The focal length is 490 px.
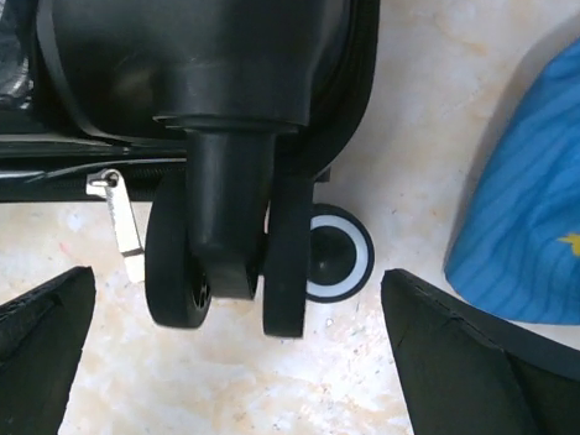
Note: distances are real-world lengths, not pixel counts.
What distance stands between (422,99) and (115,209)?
201 millimetres

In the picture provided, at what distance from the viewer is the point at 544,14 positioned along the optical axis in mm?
296

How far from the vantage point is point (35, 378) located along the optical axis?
0.103 m

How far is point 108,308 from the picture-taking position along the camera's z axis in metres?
0.341

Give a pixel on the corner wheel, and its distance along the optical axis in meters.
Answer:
[214,263], 0.139 meters

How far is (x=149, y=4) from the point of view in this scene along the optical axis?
0.108 metres

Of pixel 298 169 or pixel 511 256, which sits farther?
pixel 511 256

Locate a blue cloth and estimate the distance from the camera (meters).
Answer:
(560, 189), 0.291 meters

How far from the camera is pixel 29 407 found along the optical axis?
0.100 metres

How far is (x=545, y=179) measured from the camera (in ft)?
0.936

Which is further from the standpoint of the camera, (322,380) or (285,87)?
(322,380)

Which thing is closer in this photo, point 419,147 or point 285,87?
point 285,87

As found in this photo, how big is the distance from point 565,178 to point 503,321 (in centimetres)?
22.6

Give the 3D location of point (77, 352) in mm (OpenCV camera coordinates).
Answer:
(-58, 37, 128)

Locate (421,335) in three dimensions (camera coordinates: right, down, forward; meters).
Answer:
(0.031, 0.028, 0.120)

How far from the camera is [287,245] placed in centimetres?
14.4

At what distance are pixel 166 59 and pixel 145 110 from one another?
0.019 m

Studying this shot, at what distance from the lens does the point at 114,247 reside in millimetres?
335

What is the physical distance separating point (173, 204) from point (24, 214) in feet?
0.821
